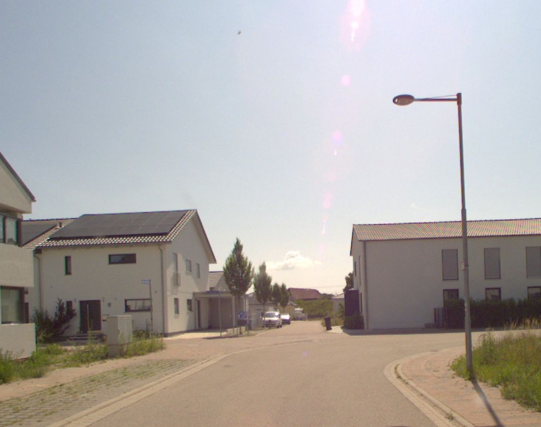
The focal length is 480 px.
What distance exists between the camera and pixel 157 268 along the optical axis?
104 ft

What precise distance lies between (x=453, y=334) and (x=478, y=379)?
17.2 m

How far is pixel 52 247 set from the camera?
32.0 m

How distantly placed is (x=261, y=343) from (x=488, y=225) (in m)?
20.6

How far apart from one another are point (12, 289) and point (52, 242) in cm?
1563

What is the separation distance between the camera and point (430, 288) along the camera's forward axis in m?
31.7

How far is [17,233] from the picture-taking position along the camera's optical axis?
62.6ft

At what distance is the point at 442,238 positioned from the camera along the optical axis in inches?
1274

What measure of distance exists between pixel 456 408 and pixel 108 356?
42.0 feet

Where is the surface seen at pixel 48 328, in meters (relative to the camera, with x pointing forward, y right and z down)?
(29.90, -13.39, 7.02)

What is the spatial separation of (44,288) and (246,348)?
59.9 ft

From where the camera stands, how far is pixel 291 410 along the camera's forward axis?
7128 mm

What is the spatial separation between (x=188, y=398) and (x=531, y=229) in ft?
103

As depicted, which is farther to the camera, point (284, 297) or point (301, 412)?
point (284, 297)

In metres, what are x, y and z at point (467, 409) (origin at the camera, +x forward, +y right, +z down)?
(6.75, 3.01, 2.91)

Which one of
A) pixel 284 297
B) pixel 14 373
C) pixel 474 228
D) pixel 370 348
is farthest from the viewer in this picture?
pixel 284 297

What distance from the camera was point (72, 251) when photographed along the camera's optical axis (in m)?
32.6

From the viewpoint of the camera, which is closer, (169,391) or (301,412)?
(301,412)

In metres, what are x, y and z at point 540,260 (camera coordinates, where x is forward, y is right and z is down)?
(31.41, 18.27, 3.07)

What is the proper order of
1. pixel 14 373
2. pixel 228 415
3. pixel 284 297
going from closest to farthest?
1. pixel 228 415
2. pixel 14 373
3. pixel 284 297

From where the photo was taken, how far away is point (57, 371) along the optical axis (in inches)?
496

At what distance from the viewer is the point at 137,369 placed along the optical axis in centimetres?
1272

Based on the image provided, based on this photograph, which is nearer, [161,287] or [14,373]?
[14,373]
